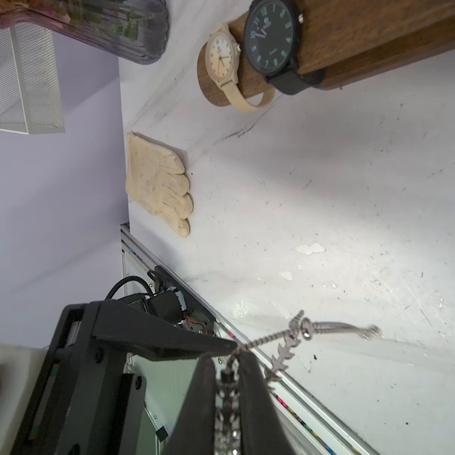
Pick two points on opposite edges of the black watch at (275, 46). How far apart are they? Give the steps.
Real span ≈ 3.7 cm
Opposite edges: (247, 58), (300, 36)
Span in pixels = sqrt((300 - 247)^2 + (58 - 36)^2) = 57 px
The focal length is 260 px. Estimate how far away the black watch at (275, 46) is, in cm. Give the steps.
Distance = focal length * real span / span in pixels = 260 * 3.7 / 57 = 16.9 cm
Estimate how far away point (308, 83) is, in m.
0.18
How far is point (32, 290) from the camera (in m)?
0.62
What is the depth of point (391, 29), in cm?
12.7
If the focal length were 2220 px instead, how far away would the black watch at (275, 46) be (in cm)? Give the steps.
Distance = focal length * real span / span in pixels = 2220 * 3.7 / 57 = 144.1 cm
